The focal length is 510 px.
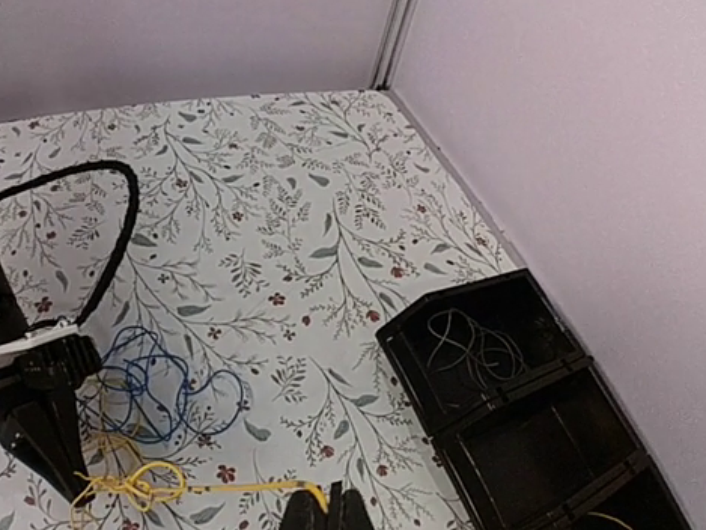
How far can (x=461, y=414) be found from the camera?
435mm

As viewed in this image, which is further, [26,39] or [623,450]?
[26,39]

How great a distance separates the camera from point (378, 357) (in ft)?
1.719

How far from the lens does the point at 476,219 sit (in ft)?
2.329

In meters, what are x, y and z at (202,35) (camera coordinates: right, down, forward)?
(-0.234, -0.362, 0.730)

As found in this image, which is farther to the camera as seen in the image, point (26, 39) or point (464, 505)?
point (26, 39)

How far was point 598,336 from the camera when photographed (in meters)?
0.589

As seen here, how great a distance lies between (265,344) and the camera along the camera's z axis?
50.2cm

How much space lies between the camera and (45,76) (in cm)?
65.9

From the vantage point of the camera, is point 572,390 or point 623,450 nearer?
point 623,450

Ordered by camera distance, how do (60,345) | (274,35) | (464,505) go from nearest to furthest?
(60,345) < (464,505) < (274,35)

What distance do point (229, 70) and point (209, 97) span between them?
0.202 ft

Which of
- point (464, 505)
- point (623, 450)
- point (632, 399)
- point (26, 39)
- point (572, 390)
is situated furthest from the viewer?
point (26, 39)

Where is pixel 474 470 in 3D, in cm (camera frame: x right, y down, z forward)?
(10.7, 17.8, 41.4)

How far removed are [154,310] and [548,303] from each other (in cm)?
41.0

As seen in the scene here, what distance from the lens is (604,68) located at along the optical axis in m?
0.510

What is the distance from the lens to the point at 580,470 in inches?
18.96

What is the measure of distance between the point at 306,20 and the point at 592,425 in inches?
28.52

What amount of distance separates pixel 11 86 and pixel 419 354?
2.345ft

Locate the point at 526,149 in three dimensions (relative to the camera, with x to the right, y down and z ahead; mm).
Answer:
(233, -152, 650)

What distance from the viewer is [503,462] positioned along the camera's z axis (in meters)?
0.472

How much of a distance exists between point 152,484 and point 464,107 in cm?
65.5

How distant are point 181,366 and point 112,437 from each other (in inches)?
3.79
